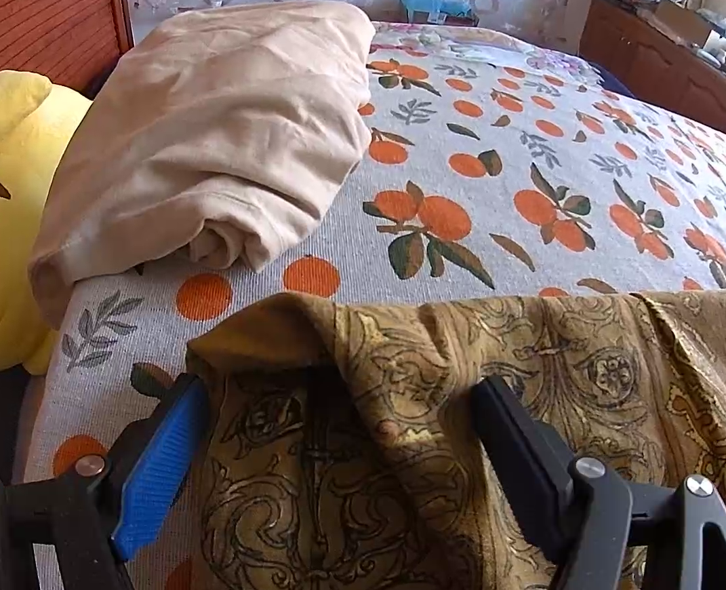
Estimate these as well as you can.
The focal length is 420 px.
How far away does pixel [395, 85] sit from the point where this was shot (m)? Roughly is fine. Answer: 0.24 m or so.
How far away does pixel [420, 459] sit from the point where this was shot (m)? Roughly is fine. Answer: 0.09 m or so.
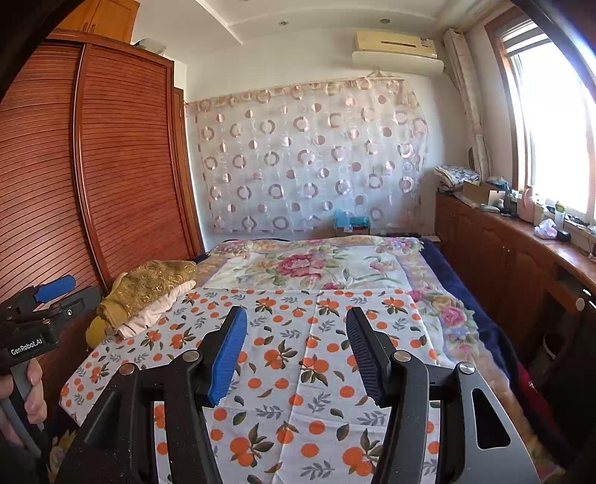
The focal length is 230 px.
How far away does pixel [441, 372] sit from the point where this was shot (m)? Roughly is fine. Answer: 0.07 m or so.
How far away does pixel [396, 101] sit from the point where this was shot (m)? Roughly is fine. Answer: 1.57 m or so.
